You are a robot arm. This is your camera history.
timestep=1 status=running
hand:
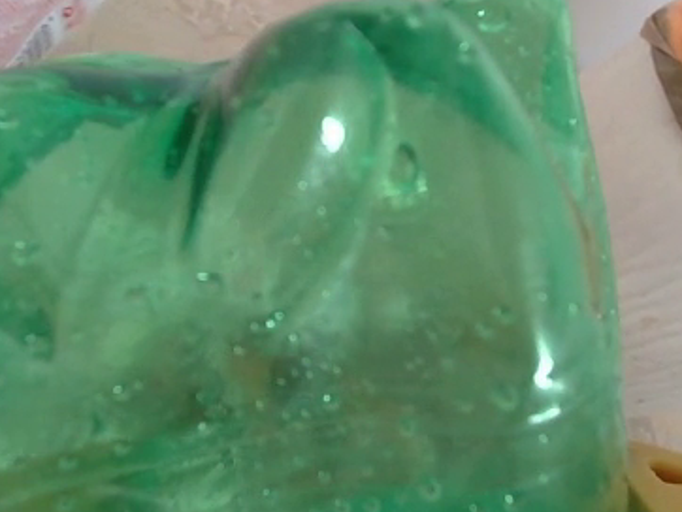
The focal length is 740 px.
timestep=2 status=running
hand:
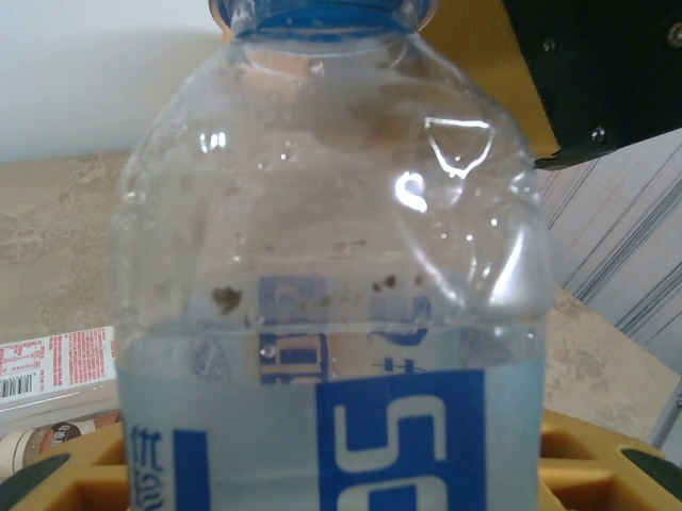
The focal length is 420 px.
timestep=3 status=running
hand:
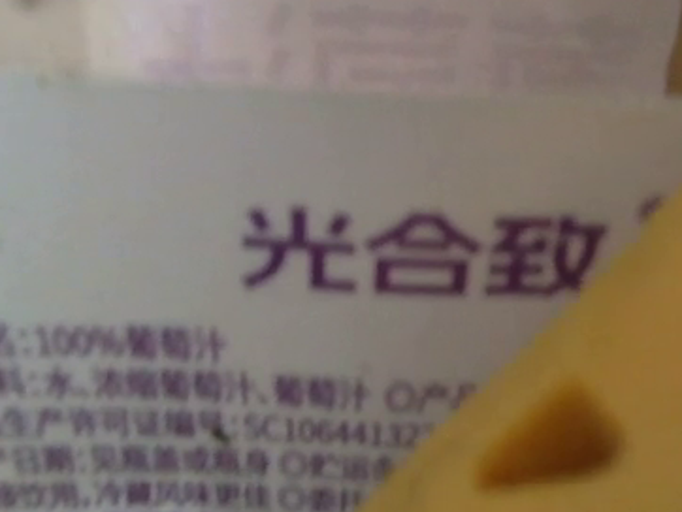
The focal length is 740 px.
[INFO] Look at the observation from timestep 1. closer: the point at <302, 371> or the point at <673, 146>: point at <302, 371>
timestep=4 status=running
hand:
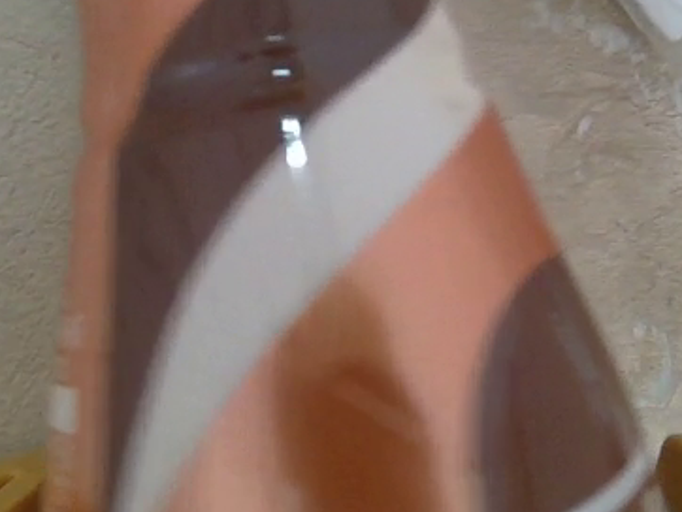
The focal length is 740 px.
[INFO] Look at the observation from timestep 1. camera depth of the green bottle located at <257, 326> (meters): 0.07
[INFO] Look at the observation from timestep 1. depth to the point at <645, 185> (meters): 0.37
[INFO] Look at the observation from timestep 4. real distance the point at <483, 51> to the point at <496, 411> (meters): 0.06
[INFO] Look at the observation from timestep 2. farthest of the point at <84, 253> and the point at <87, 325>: point at <84, 253>
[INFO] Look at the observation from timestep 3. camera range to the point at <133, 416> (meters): 0.05
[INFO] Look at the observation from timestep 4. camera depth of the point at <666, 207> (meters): 0.11
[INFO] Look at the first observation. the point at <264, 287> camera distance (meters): 0.07
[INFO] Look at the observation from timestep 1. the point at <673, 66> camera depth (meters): 0.37
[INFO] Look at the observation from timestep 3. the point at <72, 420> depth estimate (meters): 0.05
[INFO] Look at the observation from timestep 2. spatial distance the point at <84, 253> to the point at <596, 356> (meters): 0.63
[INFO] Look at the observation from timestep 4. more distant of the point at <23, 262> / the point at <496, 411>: point at <23, 262>
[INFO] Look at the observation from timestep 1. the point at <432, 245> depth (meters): 0.08
